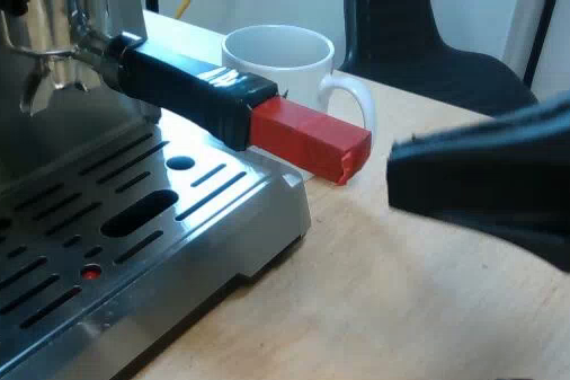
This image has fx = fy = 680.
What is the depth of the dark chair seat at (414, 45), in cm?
101.2
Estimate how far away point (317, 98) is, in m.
0.483
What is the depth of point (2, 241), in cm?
36.9
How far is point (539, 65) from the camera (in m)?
1.243
